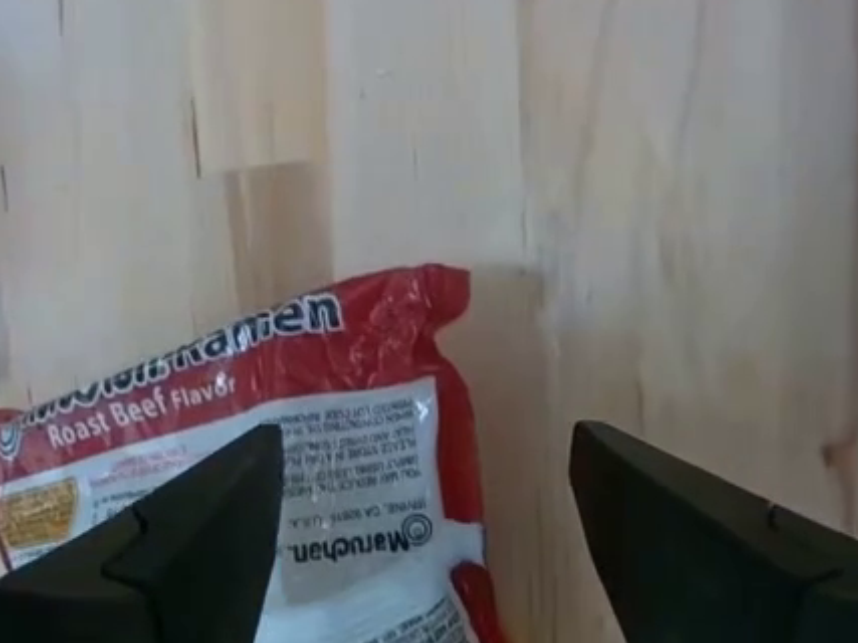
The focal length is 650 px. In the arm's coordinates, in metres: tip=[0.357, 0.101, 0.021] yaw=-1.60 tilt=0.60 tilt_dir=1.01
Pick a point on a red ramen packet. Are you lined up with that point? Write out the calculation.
Red ramen packet: pixel (358, 485)
Spot straight below the gripper: (442, 451)
Gap right in the picture ~ -0.013 m
Gap up in the picture ~ -0.006 m
Picture right, in the arm's axes = (cos(yaw), sin(yaw)) = (cos(-1.60), sin(-1.60)) = (-0.029, -1.000)
Picture up, in the arm's axes = (-sin(yaw), cos(yaw)) = (1.000, -0.029)
Move = gap right * picture right + gap up * picture up = -0.013 * (-0.029, -1.000) + (-0.006) * (1.000, -0.029) = (-0.006, 0.013) m
Target = tip + move = (0.357, 0.101) + (-0.006, 0.013) = (0.351, 0.114) m
Distance to move = sqrt((-0.006)**2 + 0.013**2) = 0.014 m
Lined up (within 0.02 m)? 0.014 < 0.02, so yes
